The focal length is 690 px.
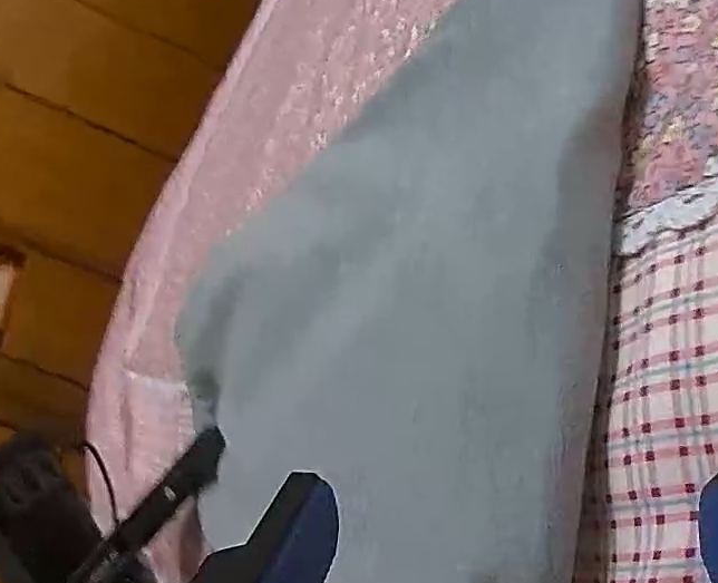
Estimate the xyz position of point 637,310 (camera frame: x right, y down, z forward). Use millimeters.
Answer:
(66, 4, 156)

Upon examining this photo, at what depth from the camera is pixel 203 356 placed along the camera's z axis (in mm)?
379

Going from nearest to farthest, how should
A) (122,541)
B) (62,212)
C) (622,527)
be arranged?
(622,527) < (122,541) < (62,212)

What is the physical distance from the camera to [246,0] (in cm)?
270.0

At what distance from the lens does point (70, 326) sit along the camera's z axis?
7.283 feet

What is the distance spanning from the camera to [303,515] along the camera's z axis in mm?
111

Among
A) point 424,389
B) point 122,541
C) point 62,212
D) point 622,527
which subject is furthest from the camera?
point 62,212

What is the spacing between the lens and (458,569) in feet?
0.568

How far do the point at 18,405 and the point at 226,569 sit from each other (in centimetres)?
249.2

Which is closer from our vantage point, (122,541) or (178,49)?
(122,541)

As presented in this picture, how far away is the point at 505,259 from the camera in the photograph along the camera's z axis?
0.181m

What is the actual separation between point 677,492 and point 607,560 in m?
0.027

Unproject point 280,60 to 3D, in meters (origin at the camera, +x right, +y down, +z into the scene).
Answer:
(-0.094, -0.250, 0.732)

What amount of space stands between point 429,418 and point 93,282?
2.253m

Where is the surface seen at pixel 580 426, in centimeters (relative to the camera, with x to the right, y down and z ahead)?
(5.1, 3.2, 15.5)

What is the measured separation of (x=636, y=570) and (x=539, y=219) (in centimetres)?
9.1

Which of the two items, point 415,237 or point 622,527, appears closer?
point 622,527

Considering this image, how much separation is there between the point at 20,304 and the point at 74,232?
0.303 metres

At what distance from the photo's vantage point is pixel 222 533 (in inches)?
13.99

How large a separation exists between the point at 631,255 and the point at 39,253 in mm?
2327

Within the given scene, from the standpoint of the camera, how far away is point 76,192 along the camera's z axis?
2.226 m

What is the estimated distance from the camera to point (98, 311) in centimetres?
225.4
